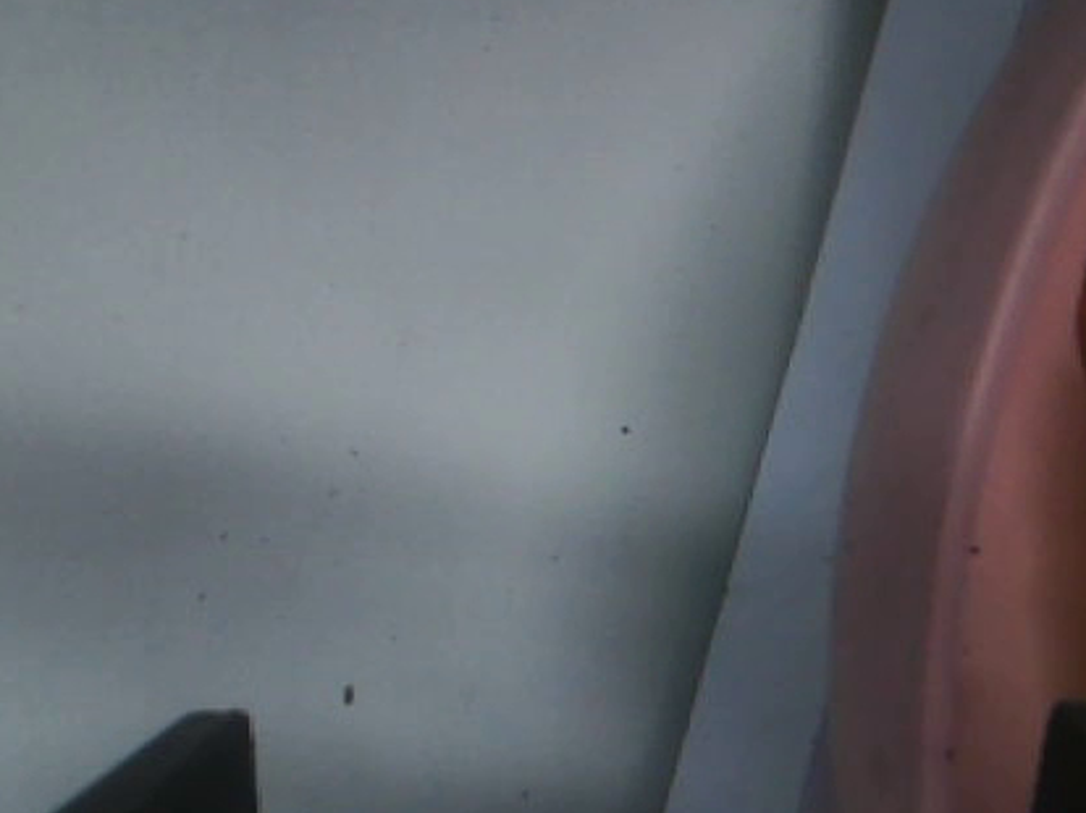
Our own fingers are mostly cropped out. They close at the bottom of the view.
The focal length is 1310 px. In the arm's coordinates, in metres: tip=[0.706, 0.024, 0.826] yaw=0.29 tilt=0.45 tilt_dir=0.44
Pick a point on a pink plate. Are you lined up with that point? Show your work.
Pink plate: pixel (977, 397)
Going straight down, the gripper lands at: (403, 537)
Gap right in the picture ≈ 0.035 m
Gap up in the picture ≈ 0.034 m
Picture right, in the arm's axes = (cos(yaw), sin(yaw)) = (cos(0.29), sin(0.29)) = (0.958, 0.286)
Picture up, in the arm's axes = (-sin(yaw), cos(yaw)) = (-0.286, 0.958)
Move = gap right · picture right + gap up · picture up = 0.035 · (0.958, 0.286) + 0.034 · (-0.286, 0.958) = (0.024, 0.043) m
Goal = tip + move = (0.706, 0.024) + (0.024, 0.043) = (0.730, 0.067) m
Length of the move = √(0.024² + 0.043²) = 0.049 m
Lined up (within 0.02 m)? 0.049 ≥ 0.02, so no
